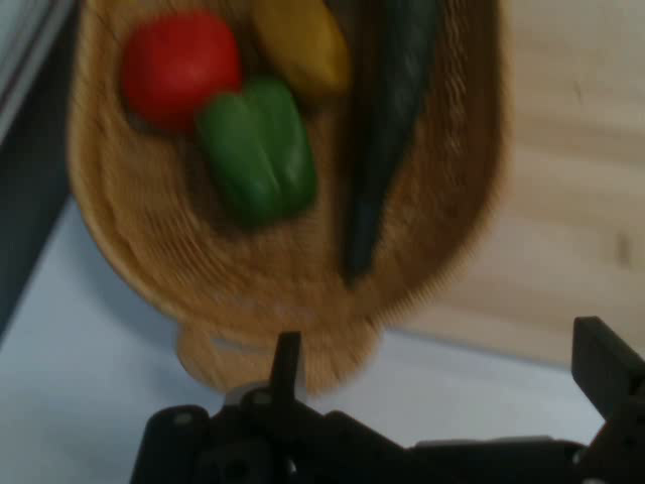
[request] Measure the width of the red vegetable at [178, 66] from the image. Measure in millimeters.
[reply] Approximately 80 mm.
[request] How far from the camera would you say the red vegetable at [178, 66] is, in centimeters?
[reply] Approximately 37.4 cm.
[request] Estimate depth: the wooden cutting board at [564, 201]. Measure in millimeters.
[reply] Approximately 412 mm.
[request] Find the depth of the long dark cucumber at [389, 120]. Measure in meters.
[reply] Approximately 0.374 m.
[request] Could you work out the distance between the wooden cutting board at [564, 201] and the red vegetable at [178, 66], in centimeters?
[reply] Approximately 26.5 cm.
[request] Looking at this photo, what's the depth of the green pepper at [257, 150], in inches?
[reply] Approximately 14.5 in.
